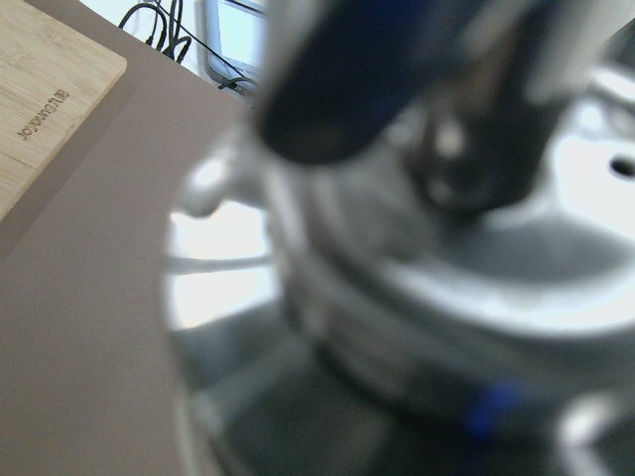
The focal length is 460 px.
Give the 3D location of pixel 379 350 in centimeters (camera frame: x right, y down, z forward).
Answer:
(2.5, 4.7, 18.7)

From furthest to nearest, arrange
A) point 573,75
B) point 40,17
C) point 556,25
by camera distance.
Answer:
point 40,17 → point 573,75 → point 556,25

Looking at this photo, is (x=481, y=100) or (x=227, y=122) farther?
(x=227, y=122)

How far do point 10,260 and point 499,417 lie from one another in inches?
13.57

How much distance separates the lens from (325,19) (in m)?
0.156

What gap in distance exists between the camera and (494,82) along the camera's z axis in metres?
0.188

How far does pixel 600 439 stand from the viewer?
0.176m

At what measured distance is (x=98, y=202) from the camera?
15.74 inches

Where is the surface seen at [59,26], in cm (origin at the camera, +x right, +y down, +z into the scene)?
(-25.9, -21.0, 45.6)

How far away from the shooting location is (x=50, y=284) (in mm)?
347

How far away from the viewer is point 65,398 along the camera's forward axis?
315 mm

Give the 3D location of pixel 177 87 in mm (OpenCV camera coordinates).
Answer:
(-160, -168, 517)

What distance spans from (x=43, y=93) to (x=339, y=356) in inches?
14.88

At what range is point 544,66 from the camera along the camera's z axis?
185 millimetres

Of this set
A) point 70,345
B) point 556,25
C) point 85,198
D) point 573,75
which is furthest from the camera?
point 85,198

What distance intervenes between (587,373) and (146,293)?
0.318 metres

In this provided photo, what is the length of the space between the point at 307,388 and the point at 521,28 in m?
0.159

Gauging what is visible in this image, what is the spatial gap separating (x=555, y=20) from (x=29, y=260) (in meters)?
0.369

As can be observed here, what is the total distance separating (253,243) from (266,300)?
37 mm

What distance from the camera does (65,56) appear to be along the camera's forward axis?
0.442 meters

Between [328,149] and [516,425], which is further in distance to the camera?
[328,149]

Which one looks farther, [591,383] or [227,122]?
[227,122]

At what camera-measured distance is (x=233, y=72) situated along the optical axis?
70.0cm
